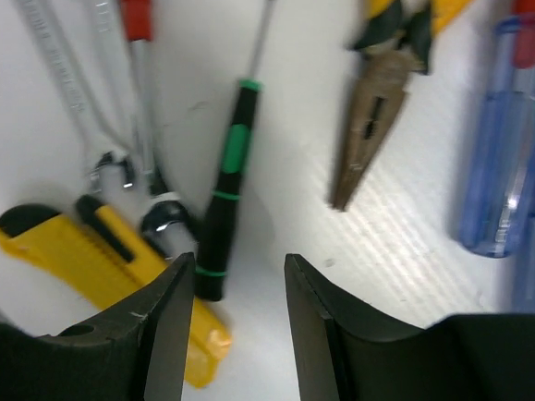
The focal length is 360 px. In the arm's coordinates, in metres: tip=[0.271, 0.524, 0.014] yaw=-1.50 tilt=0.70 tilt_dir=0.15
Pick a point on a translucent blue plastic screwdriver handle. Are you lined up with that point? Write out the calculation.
Translucent blue plastic screwdriver handle: at (498, 138)
Going straight down, the gripper lands at: (242, 248)
Error right in the image: about 0.107 m
Error up in the image: about 0.050 m
Image right, in the arm's axes = (cos(yaw), sin(yaw)) = (cos(-1.50), sin(-1.50)) = (0.071, -0.997)
Image up, in the arm's axes = (-sin(yaw), cos(yaw)) = (0.997, 0.071)
Move = error right * image right + error up * image up = 0.107 * (0.071, -0.997) + 0.050 * (0.997, 0.071) = (0.057, -0.103) m
New position = tip + move = (0.271, 0.524) + (0.057, -0.103) = (0.328, 0.421) m
Distance to move = sqrt(0.057^2 + (-0.103)^2) = 0.118 m
Lined up (within 0.02 m)? 0.118 >= 0.02, so no
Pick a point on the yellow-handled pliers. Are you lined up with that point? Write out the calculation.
Yellow-handled pliers: at (373, 110)
Going straight down, the gripper lands at: (242, 248)
Error right in the image: about 0.054 m
Error up in the image: about 0.060 m
Image right, in the arm's axes = (cos(yaw), sin(yaw)) = (cos(-1.50), sin(-1.50)) = (0.071, -0.997)
Image up, in the arm's axes = (-sin(yaw), cos(yaw)) = (0.997, 0.071)
Move = error right * image right + error up * image up = 0.054 * (0.071, -0.997) + 0.060 * (0.997, 0.071) = (0.064, -0.050) m
New position = tip + move = (0.271, 0.524) + (0.064, -0.050) = (0.335, 0.474) m
Distance to move = sqrt(0.064^2 + (-0.050)^2) = 0.081 m
Lined up (within 0.02 m)? 0.081 >= 0.02, so no
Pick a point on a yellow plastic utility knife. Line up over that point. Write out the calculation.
Yellow plastic utility knife: at (105, 249)
Going straight down, the gripper lands at: (242, 248)
Error right in the image: about -0.063 m
Error up in the image: about 0.000 m
Image right, in the arm's axes = (cos(yaw), sin(yaw)) = (cos(-1.50), sin(-1.50)) = (0.071, -0.997)
Image up, in the arm's axes = (-sin(yaw), cos(yaw)) = (0.997, 0.071)
Move = error right * image right + error up * image up = -0.063 * (0.071, -0.997) + 0.000 * (0.997, 0.071) = (-0.004, 0.063) m
New position = tip + move = (0.271, 0.524) + (-0.004, 0.063) = (0.267, 0.587) m
Distance to move = sqrt((-0.004)^2 + 0.063^2) = 0.063 m
Lined up already (within 0.02 m)? 0.063 >= 0.02, so no
